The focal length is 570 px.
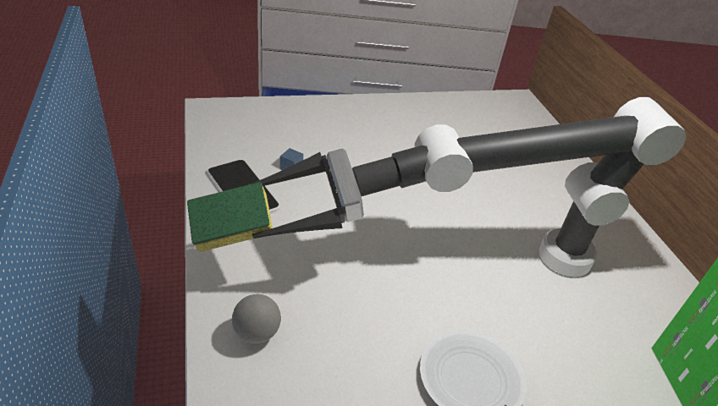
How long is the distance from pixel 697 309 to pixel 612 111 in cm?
51.6

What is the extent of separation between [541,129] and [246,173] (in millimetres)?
534

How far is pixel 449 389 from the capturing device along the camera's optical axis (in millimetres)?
757

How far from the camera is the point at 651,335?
2.852 ft

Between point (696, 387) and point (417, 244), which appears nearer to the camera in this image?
point (696, 387)

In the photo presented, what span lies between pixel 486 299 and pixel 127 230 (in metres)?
0.965

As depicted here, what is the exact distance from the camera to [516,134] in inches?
31.60

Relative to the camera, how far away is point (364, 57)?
188.7 centimetres

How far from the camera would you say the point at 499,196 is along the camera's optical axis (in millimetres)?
1094

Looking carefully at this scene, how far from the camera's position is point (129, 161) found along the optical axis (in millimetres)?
2029

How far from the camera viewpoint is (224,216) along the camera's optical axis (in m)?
0.783

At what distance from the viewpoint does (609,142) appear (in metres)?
0.793

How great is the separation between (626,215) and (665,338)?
1.087 feet

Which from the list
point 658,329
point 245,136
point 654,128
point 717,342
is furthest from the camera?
point 245,136

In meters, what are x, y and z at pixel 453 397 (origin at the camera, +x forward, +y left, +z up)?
(0.746, -0.125, -0.257)

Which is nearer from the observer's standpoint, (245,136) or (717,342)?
(717,342)

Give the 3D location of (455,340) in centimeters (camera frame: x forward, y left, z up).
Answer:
(81.0, -13.8, -19.7)
